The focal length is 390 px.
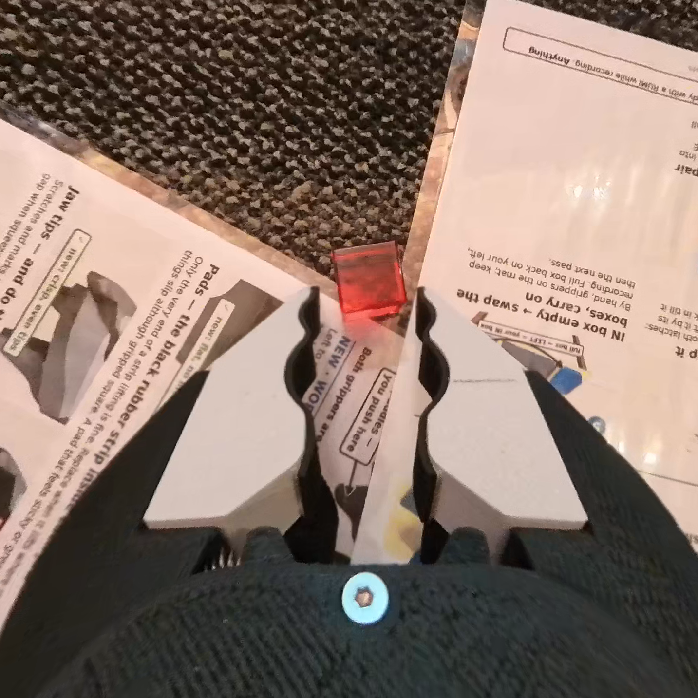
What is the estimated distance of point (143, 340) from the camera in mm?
166

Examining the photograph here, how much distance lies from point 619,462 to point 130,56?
0.748 ft

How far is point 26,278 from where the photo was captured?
0.166 metres

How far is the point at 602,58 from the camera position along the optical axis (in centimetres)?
16.8

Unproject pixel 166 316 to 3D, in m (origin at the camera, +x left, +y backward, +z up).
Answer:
(0.075, -0.167, 0.014)

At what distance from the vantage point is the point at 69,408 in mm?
166

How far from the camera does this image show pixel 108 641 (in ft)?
0.166

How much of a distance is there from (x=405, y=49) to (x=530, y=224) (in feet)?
0.318

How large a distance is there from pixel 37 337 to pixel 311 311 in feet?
0.399

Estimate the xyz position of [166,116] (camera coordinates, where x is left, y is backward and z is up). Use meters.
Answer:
(0.078, -0.168, 0.101)

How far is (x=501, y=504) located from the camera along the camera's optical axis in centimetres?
6.6

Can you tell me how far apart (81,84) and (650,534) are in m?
0.240

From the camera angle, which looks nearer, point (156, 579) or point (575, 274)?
point (156, 579)

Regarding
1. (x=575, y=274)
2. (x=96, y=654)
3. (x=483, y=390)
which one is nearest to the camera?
(x=96, y=654)

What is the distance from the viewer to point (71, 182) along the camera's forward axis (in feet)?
0.547

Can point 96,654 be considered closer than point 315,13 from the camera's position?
Yes

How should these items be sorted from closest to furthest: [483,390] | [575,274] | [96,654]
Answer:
1. [96,654]
2. [483,390]
3. [575,274]

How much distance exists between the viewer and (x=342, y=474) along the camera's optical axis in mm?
166

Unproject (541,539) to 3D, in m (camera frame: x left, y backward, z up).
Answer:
(-0.030, -0.061, -0.029)

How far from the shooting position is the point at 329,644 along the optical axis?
0.049 meters

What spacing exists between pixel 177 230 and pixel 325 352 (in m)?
0.081
